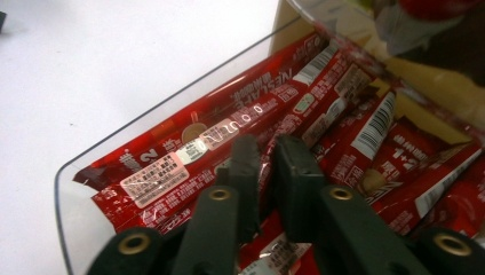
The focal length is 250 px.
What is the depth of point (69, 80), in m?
0.21
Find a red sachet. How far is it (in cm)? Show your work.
Position in the image: (181, 128)
Endpoints: (86, 185), (324, 41)
Size in pixels = sqrt((324 - 86)**2 + (185 - 41)**2) = 278 px
True size ~ 13.8 cm
Depth = focal length * true size / size in pixels = 250 * 13.8 / 278 = 12.4 cm
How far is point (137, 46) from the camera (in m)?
0.24
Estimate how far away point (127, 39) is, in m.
0.24
